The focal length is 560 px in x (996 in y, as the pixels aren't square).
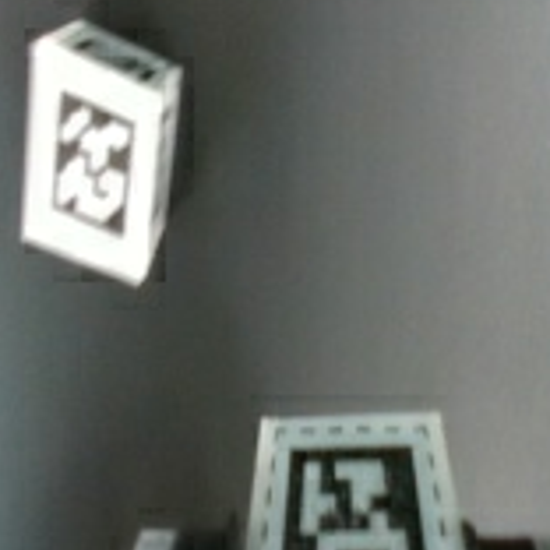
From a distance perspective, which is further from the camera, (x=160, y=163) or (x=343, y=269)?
(x=343, y=269)

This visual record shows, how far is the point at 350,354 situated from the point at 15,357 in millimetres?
112

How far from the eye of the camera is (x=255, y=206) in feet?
0.60

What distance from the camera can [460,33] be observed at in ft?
0.56

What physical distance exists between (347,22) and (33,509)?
14.3cm

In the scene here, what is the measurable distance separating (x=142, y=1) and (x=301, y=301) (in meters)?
0.07

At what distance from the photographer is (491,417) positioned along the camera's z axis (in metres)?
0.20

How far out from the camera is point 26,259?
18.5cm

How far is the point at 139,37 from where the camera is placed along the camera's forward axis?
173 mm

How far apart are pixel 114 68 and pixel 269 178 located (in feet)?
0.17

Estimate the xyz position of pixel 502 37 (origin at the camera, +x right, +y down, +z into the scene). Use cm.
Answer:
(7.2, -4.2, 17.2)

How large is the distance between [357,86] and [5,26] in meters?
0.11

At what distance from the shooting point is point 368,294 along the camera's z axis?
7.40 inches

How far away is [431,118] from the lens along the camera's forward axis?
0.18 metres

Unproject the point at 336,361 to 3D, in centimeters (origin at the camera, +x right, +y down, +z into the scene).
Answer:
(2.1, 1.7, 19.3)

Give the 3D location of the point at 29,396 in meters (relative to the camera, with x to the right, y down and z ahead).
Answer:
(-0.082, 0.023, 0.194)

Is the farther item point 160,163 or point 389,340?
point 389,340

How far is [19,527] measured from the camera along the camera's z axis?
8.01 inches

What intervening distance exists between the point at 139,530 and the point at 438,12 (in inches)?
5.65

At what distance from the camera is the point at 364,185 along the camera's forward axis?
0.594ft
